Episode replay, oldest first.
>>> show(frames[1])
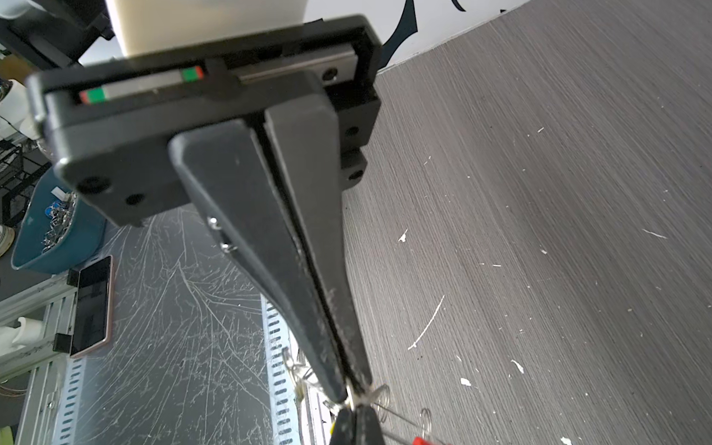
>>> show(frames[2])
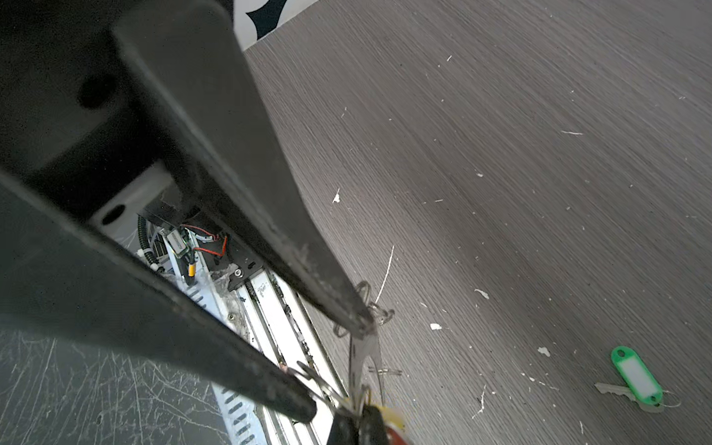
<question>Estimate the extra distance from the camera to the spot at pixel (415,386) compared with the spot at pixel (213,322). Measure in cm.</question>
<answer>27.1 cm.</answer>
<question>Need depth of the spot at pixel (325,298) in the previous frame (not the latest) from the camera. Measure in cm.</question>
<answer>9.6 cm.</answer>
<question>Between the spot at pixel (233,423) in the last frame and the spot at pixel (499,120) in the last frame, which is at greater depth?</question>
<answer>The spot at pixel (499,120) in the last frame.</answer>
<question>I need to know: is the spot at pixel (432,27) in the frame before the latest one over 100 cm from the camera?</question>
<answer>Nope.</answer>
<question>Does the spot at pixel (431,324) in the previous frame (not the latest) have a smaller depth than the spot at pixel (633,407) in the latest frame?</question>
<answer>Nope.</answer>
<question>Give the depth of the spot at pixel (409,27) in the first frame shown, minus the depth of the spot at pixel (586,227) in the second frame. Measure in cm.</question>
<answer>29.8 cm.</answer>
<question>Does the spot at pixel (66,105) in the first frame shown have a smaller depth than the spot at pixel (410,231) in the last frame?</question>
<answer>Yep.</answer>
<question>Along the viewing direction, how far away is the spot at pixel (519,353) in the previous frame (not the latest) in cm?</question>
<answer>37.4 cm.</answer>
